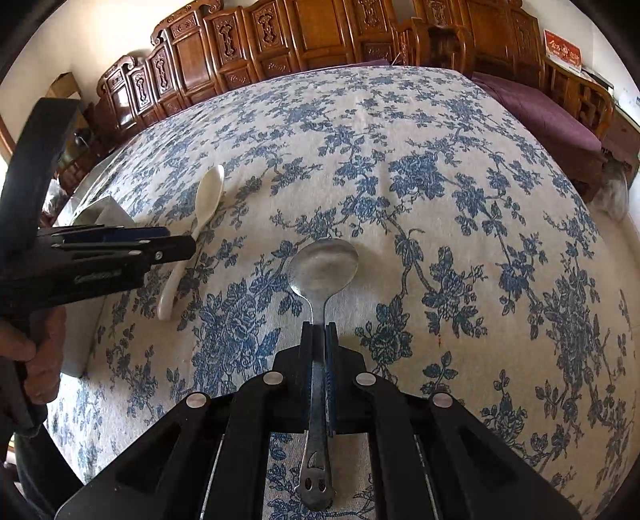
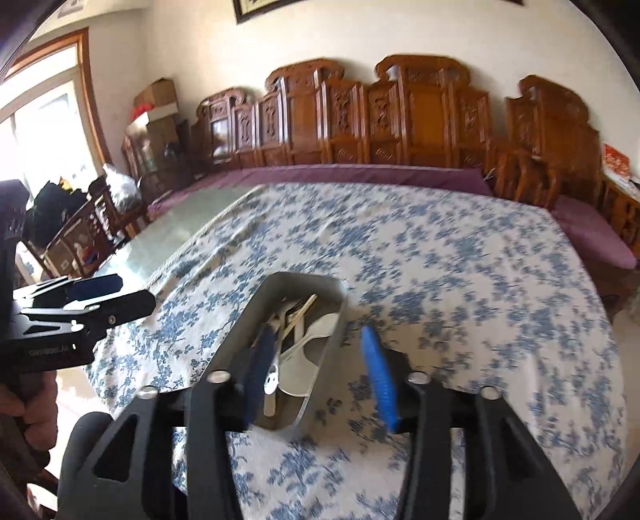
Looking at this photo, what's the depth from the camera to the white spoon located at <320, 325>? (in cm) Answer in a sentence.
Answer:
Seen from the camera, the white spoon located at <320, 325> lies at a depth of 30.9 cm.
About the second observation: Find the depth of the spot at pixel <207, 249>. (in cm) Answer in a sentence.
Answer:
Measured from the camera, the spot at pixel <207, 249> is 55.1 cm away.
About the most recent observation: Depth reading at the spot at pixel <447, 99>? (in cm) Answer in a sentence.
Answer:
The depth of the spot at pixel <447, 99> is 90.5 cm.
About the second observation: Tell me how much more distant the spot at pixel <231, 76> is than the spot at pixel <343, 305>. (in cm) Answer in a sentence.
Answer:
Along the viewing axis, the spot at pixel <231, 76> lies beyond the spot at pixel <343, 305> by 99.2 cm.
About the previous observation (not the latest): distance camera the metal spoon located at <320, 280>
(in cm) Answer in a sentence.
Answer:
The metal spoon located at <320, 280> has a depth from the camera of 14.1 cm.
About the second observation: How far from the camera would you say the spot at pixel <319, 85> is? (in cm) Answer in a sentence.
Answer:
The distance from the camera to the spot at pixel <319, 85> comes out to 113.1 cm.
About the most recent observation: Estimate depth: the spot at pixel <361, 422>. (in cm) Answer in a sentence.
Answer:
The distance from the camera to the spot at pixel <361, 422> is 22.3 cm.
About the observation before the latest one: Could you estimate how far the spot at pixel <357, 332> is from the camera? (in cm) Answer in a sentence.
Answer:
From the lens, the spot at pixel <357, 332> is about 12.9 cm away.
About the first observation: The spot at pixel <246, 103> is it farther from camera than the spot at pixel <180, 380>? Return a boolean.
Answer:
True
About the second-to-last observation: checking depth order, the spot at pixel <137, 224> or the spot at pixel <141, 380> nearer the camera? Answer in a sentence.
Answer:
Of the spot at pixel <137, 224> and the spot at pixel <141, 380>, the one in front from the camera's view is the spot at pixel <141, 380>.
